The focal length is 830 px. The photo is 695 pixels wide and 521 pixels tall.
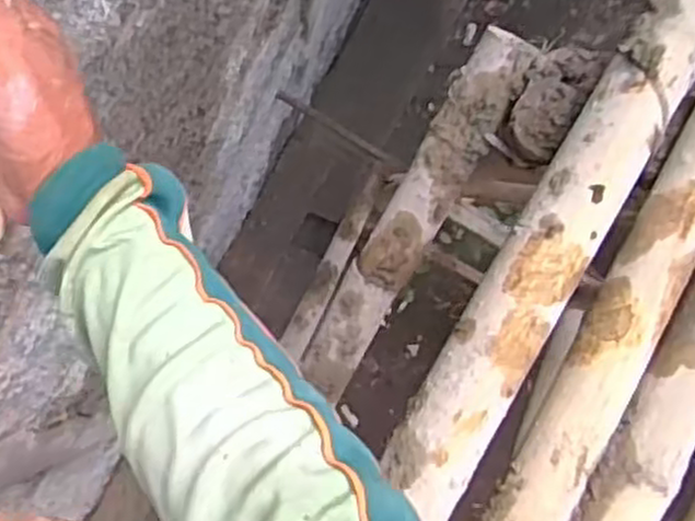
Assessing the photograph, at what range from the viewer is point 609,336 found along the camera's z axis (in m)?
0.659

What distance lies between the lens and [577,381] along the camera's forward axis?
0.655m

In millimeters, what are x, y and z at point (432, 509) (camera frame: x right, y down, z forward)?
(64, 188, 629)

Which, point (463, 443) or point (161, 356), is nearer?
point (161, 356)

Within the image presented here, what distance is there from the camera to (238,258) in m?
2.783

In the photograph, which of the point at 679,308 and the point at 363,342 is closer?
the point at 679,308

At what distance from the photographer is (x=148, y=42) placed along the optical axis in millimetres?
1001

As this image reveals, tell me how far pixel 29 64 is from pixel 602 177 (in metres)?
0.453

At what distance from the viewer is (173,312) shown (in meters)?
0.381

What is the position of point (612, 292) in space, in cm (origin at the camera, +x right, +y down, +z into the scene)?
(21.2, 2.6, 66.9)

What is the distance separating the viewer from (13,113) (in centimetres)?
36.8

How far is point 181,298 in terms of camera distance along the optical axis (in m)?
0.384

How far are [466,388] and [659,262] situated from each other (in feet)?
0.619

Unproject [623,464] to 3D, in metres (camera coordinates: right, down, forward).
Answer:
(0.213, 0.157, 0.647)

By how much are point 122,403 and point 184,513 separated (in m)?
0.060

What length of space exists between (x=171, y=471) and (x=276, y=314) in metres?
2.425

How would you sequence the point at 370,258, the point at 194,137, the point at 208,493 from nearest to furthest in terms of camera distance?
the point at 208,493 → the point at 370,258 → the point at 194,137

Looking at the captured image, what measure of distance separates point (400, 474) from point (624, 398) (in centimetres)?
18.7

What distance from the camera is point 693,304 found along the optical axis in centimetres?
66.8

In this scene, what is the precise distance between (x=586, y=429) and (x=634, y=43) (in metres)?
0.319

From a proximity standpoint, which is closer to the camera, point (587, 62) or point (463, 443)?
point (463, 443)

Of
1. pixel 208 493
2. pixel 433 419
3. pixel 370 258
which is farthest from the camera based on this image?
pixel 370 258

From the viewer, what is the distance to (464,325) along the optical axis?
65.7 cm
